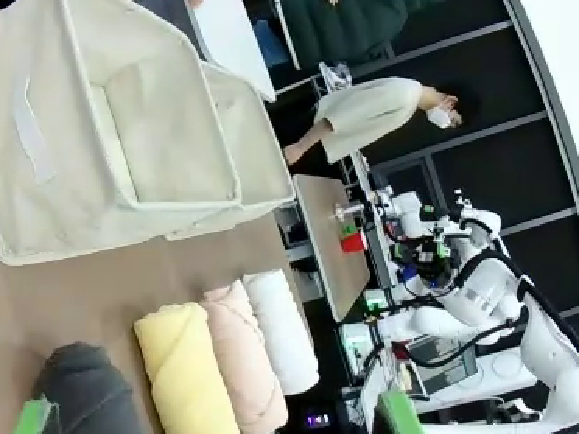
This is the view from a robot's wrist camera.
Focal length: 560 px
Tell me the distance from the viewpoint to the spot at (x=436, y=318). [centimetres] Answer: Around 196.9 cm.
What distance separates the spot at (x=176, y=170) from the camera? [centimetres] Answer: It's about 67.6 cm away.
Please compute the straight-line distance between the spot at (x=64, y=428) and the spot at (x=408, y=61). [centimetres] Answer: About 450.8 cm, straight-line.
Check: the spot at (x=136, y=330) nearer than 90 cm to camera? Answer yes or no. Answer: yes
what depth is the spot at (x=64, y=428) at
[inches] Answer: Approximately 15.1 in.
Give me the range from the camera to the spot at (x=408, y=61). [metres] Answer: The spot at (x=408, y=61) sits about 4.492 m away.
